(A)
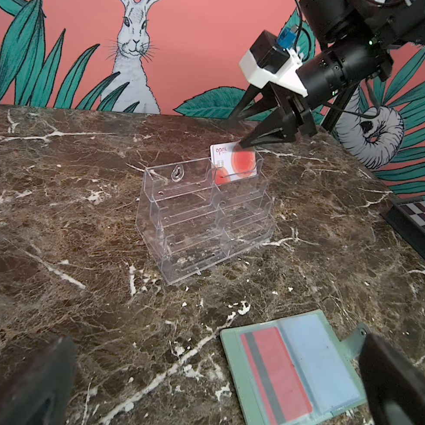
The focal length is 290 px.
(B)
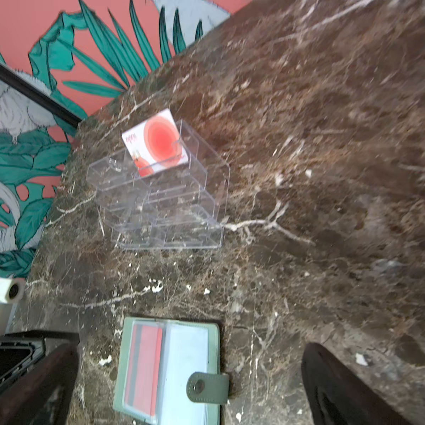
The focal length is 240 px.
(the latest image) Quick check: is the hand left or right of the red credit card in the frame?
Right
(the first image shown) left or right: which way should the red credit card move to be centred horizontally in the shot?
Left
